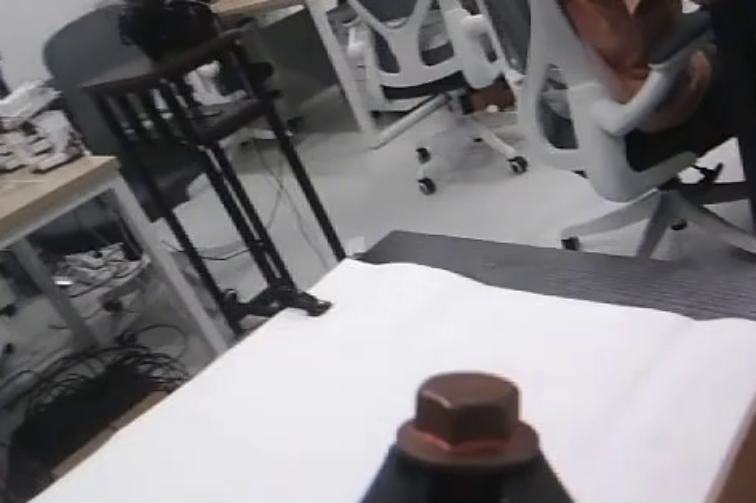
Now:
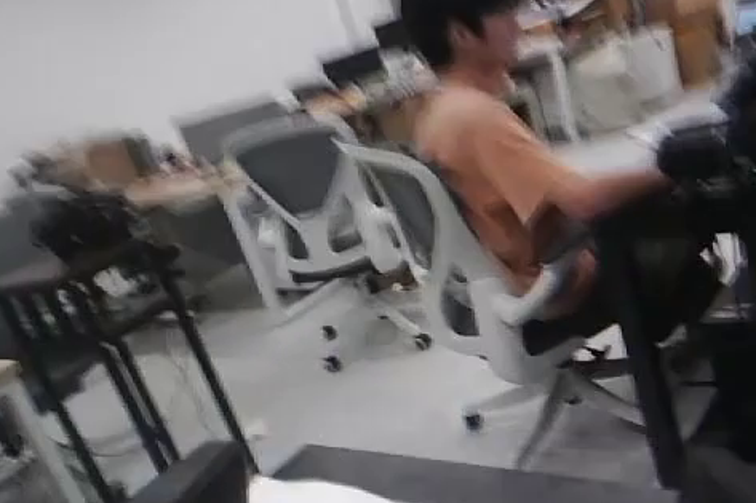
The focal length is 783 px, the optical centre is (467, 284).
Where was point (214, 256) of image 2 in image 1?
[308, 75]
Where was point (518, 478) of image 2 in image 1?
[623, 264]
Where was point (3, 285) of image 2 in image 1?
[100, 83]
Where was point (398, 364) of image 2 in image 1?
[494, 188]
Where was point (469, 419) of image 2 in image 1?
[565, 242]
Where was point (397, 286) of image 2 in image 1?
[492, 108]
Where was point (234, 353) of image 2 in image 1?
[330, 173]
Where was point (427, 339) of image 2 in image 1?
[523, 162]
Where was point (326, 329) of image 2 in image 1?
[420, 151]
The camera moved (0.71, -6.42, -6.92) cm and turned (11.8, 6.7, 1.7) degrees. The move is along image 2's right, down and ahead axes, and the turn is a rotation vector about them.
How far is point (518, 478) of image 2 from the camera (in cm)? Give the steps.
Match in image 1: (623, 264)
Lens distortion: small
Corrected for the turn = (623, 264) rotated by (-11.8, -6.7, -1.7) degrees = (533, 423)
Shift in y = 423 - 478 = -55 px
Pixels from centre = 423 - 284 = 139 px
Depth = (focal length · move down - pixels from centre · move ahead) / shift = (783 · (-6.42) - 139 · (-6.92)) / (-55) = (-5026.86 - (-961.88)) / (-55) = -4064.98 / (-55) = 73.9 cm
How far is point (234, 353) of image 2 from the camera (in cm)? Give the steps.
Match in image 1: (330, 173)
Lens distortion: small
Corrected for the turn = (330, 173) rotated by (-11.8, -6.7, -1.7) degrees = (233, 340)
Shift in y = 340 - 353 = -13 px
Pixels from centre = 340 - 284 = 56 px
Depth = (focal length · move down - pixels from centre · move ahead) / shift = (783 · (-6.42) - 56 · (-6.92)) / (-13) = (-5026.86 - (-387.52)) / (-13) = -4639.34 / (-13) = 356.9 cm
